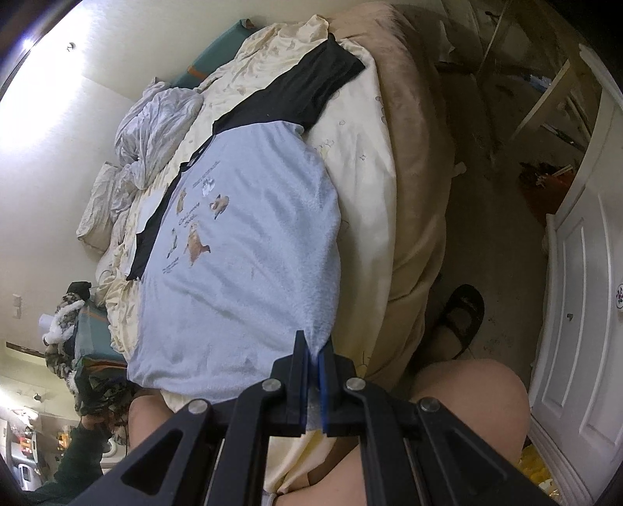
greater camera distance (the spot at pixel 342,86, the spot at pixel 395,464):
the spot at pixel 342,86
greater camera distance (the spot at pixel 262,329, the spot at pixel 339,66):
the spot at pixel 339,66
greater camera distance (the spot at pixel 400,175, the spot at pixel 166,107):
the spot at pixel 166,107
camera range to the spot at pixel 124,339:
56.6 centimetres
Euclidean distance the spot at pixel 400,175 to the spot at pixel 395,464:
26.4 centimetres
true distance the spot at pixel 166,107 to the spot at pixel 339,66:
108.8 centimetres
